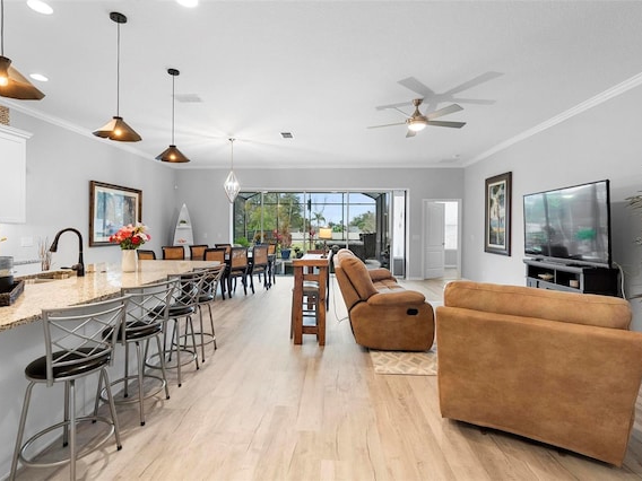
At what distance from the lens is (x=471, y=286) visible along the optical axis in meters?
2.24

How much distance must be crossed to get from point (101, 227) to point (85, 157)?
122cm

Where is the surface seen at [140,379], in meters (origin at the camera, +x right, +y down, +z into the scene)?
(-1.18, 0.92, 2.32)

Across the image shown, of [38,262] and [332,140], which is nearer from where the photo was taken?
[38,262]

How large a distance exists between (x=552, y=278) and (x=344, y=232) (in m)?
5.56

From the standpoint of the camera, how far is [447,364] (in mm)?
2224

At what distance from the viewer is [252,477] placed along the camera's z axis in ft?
6.05

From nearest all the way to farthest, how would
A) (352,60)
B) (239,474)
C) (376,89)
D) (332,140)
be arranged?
(239,474), (352,60), (376,89), (332,140)

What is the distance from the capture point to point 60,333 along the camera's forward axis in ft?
6.99

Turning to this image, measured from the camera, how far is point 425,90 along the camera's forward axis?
4114mm

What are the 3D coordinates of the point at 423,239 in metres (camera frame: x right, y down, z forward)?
(2.52, -0.02, 8.83)

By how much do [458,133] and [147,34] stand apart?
4.80 m

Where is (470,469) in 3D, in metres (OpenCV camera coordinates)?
(0.80, 1.23, 1.92)

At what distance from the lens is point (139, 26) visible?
111 inches

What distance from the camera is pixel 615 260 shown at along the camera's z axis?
4.09 m

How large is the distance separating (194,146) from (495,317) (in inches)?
248

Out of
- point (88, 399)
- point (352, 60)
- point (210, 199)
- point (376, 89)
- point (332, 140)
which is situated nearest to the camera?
point (88, 399)

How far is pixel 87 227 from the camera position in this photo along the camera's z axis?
5975 millimetres

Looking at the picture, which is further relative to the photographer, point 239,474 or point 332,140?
point 332,140

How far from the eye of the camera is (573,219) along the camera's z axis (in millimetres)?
4268

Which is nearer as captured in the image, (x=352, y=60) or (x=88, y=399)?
(x=88, y=399)

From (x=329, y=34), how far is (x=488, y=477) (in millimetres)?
3215

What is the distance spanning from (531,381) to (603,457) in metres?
0.50
